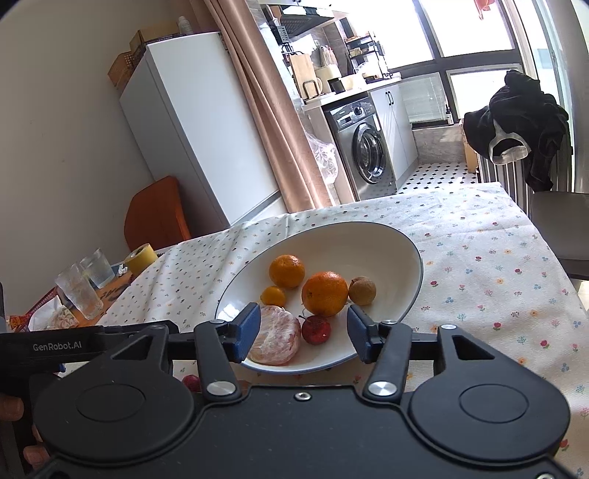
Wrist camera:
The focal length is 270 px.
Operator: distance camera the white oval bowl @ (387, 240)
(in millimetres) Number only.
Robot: 280
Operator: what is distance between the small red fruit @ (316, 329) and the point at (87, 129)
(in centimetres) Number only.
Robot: 153.6
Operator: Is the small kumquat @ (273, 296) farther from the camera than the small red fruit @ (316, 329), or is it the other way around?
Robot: small kumquat
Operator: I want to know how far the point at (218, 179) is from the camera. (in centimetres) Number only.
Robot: 106.2
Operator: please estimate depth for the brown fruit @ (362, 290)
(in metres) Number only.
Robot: 0.239
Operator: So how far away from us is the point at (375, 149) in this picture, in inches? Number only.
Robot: 73.7
